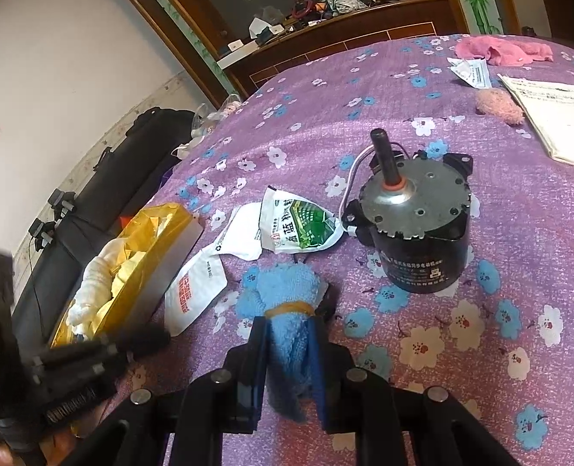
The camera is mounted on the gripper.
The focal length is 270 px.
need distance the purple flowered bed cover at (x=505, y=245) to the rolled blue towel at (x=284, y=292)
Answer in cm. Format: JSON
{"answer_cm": 13.7}
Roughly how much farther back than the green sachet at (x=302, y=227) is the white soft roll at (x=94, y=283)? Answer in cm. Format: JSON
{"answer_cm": 4.8}
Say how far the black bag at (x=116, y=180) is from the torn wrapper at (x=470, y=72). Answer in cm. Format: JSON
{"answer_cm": 140.0}
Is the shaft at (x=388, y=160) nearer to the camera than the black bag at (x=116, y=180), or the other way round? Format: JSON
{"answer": "shaft"}
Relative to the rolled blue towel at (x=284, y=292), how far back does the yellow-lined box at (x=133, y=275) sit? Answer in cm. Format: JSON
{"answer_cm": 9.8}
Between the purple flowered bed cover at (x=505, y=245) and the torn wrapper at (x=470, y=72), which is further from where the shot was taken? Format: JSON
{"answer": "torn wrapper"}
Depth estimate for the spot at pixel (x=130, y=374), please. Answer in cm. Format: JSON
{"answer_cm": 20.8}
